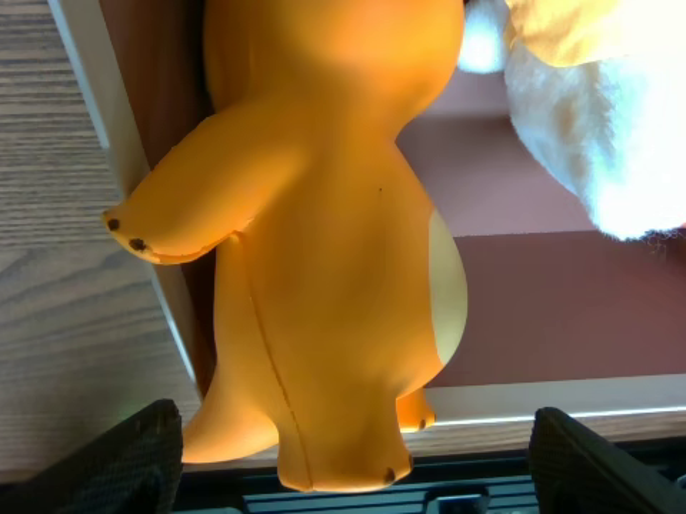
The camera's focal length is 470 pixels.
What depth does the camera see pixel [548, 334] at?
0.163 m

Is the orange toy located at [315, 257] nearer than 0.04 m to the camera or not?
no

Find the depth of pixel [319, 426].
0.086 m

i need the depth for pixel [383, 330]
0.088 m

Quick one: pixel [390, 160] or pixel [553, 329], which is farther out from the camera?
pixel [553, 329]

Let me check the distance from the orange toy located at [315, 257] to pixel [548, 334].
0.111 m

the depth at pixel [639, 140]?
0.099 m

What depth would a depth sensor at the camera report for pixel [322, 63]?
0.100 m

